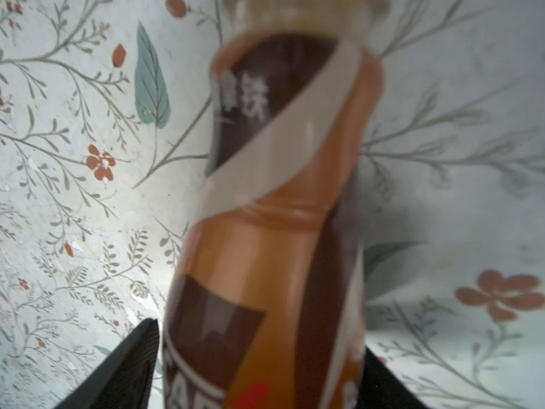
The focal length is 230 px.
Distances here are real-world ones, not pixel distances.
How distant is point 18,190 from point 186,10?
6.34 inches

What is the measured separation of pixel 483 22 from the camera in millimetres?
58

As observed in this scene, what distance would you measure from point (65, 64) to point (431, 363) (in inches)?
7.36

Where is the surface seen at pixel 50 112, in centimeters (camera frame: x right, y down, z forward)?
(-11.0, -4.3, 10.1)

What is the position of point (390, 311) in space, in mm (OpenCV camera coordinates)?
(43, 37, 94)

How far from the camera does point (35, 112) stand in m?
0.103

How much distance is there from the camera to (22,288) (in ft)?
0.615

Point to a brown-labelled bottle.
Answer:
[281,177]

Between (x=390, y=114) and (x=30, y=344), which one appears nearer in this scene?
(x=390, y=114)

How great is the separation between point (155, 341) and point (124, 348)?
0.060 ft

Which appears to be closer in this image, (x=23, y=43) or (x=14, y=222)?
(x=23, y=43)

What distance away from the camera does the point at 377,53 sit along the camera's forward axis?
0.211ft

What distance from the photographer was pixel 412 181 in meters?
0.074

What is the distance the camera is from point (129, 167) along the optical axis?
0.331ft

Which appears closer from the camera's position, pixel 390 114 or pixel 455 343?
pixel 390 114

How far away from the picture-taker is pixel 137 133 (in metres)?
0.093

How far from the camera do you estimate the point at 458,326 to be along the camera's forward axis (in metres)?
0.089

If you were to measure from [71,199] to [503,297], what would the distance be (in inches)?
7.58
